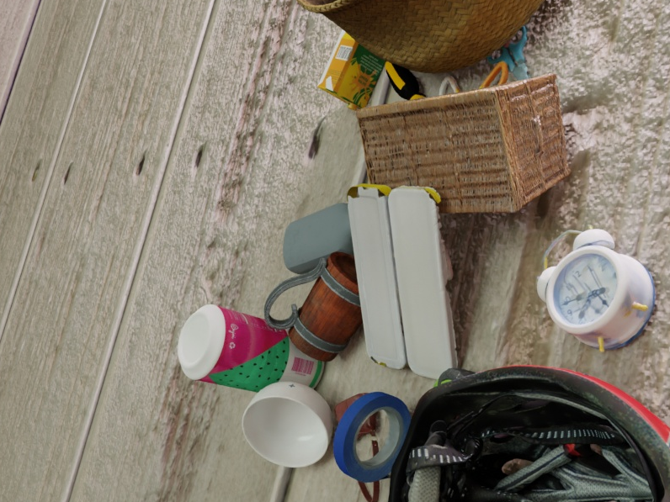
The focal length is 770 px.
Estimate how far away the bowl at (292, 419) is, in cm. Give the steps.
Edges: (241, 423), (333, 423)
True span ≈ 10.8 cm
Span in pixels = 333 - 241 = 92 px
Depth = focal length × true span / span in pixels = 770 × 10.8 / 92 = 90.4 cm
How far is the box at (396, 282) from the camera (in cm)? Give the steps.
Edges: (398, 186), (420, 376)
True span ≈ 20.1 cm
Span in pixels = √((420 - 398)² + (376 - 186)²) = 191 px
Depth = focal length × true span / span in pixels = 770 × 20.1 / 191 = 81.0 cm
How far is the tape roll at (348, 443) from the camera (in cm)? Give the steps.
Edges: (371, 392), (371, 482)
True span ≈ 9.5 cm
Span in pixels = 482 - 392 = 90 px
Depth = focal length × true span / span in pixels = 770 × 9.5 / 90 = 81.3 cm
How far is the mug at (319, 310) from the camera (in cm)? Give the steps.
Edges: (329, 254), (329, 361)
True span ≈ 12.6 cm
Span in pixels = 361 - 254 = 107 px
Depth = focal length × true span / span in pixels = 770 × 12.6 / 107 = 90.7 cm
